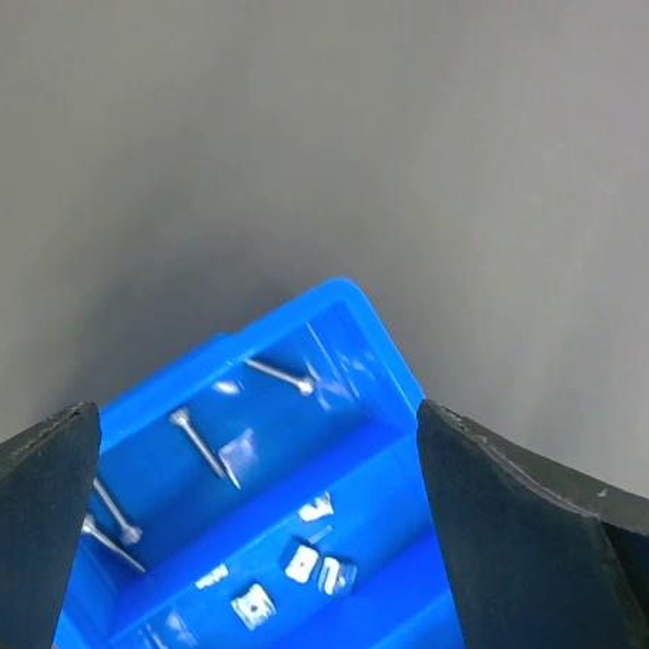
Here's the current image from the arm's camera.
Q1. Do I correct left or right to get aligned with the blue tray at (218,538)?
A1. left

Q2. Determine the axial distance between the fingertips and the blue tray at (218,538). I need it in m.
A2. 0.034 m ahead.

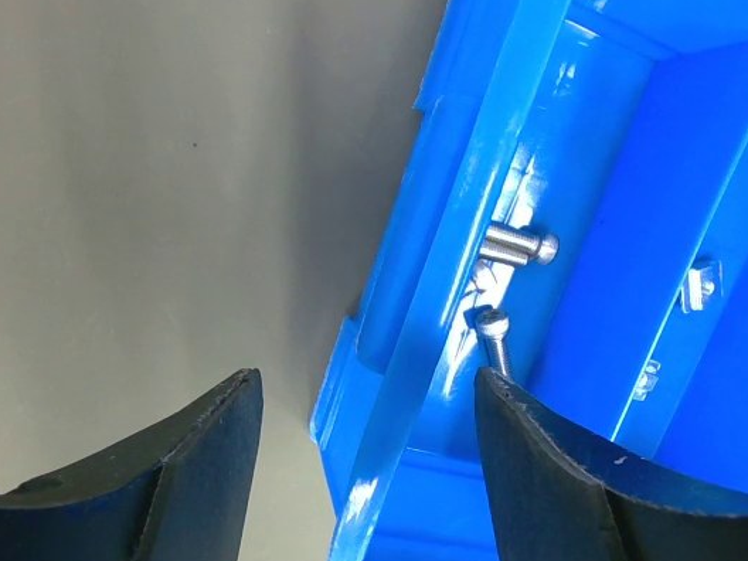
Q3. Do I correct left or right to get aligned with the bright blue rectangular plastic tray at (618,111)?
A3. right

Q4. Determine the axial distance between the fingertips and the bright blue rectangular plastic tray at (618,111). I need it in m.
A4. 0.115 m ahead.

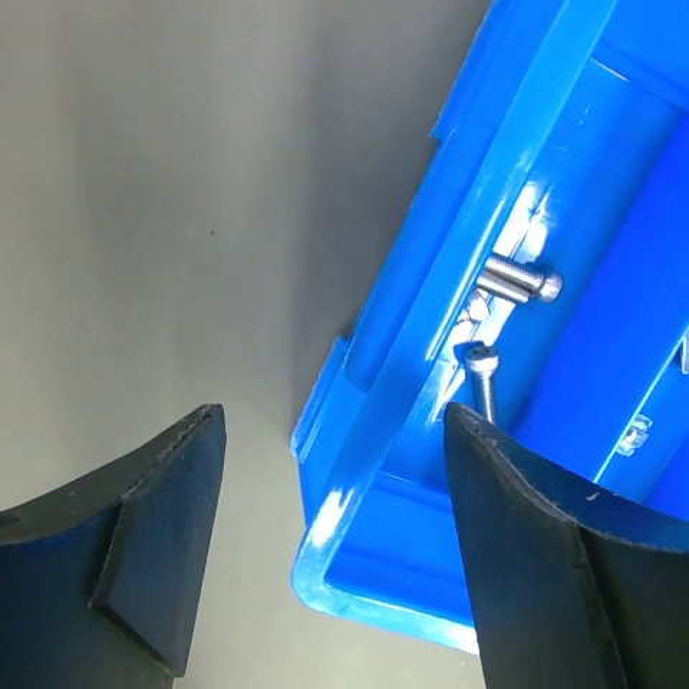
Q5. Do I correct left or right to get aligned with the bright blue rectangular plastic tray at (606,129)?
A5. right

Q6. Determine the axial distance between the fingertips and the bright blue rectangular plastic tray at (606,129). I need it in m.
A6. 0.114 m ahead.

